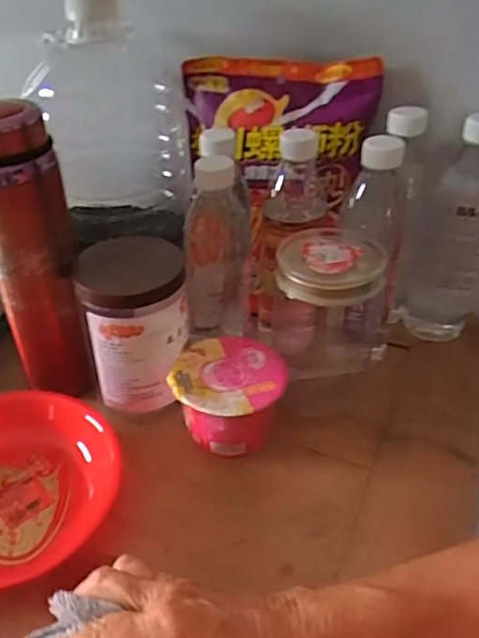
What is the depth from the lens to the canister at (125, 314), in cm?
54.0
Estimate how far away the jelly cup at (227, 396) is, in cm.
52.2
